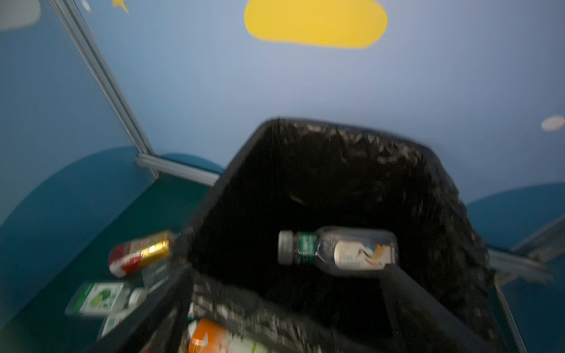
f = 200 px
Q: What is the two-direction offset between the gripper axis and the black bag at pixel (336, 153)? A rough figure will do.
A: Move the gripper 10 centimeters to the right and 6 centimeters down.
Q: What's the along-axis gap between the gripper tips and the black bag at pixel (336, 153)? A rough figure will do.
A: 27 centimeters ahead.
